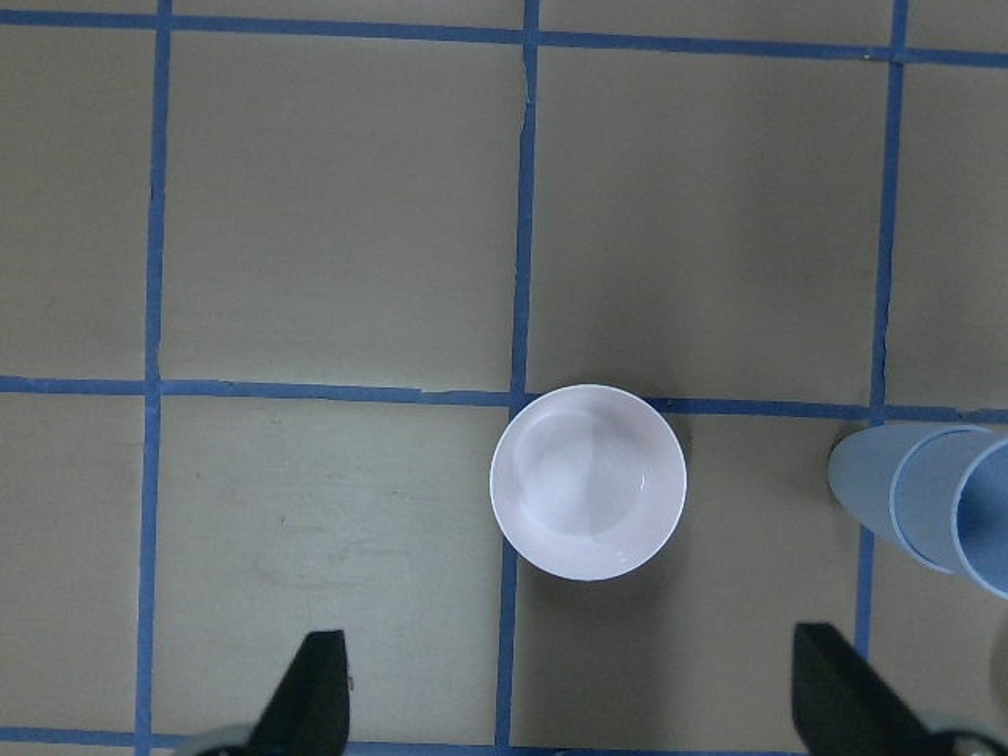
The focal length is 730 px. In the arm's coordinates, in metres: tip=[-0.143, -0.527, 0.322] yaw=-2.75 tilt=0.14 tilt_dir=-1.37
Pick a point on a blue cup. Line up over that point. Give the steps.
Blue cup: pixel (953, 481)
Going straight down, the gripper lands at: (519, 478)
Gap right in the picture ≈ 0.200 m
Gap up in the picture ≈ 0.009 m
Picture right, in the arm's axes = (cos(yaw), sin(yaw)) = (cos(-2.75), sin(-2.75)) = (-0.924, -0.382)
Picture up, in the arm's axes = (-sin(yaw), cos(yaw)) = (0.382, -0.924)
Move = gap right × picture right + gap up × picture up = 0.200 × (-0.924, -0.382) + 0.009 × (0.382, -0.924) = (-0.181, -0.085) m
Target = tip + move = (-0.143, -0.527) + (-0.181, -0.085) = (-0.324, -0.612) m
Length of the move = √((-0.181)² + (-0.085)²) = 0.200 m
Lined up before moving (within 0.02 m)? 0.200 ≥ 0.02, so no
